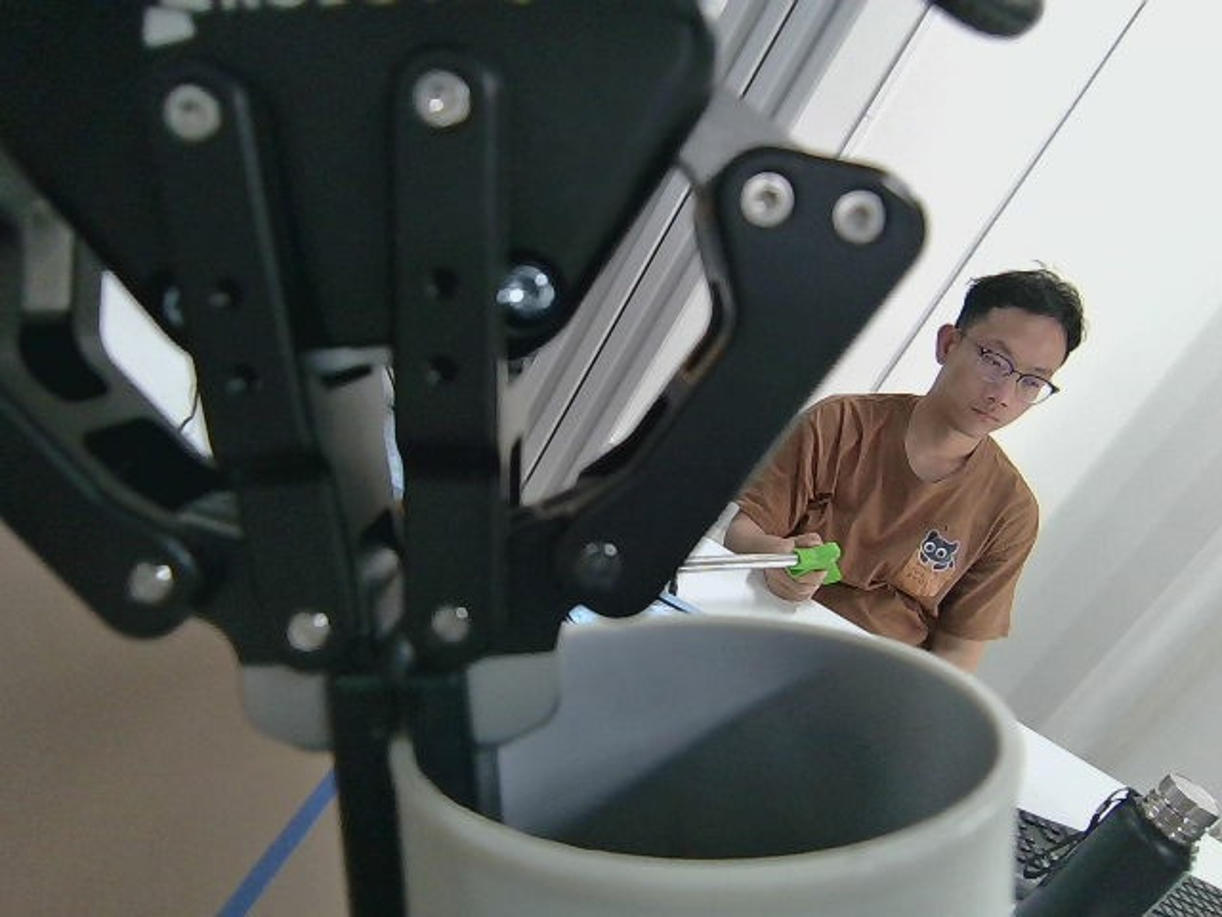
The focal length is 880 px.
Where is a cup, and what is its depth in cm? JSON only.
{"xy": [728, 765], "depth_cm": 16.1}
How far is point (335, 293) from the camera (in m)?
0.101
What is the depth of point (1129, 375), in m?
2.293
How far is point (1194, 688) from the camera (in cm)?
214.1
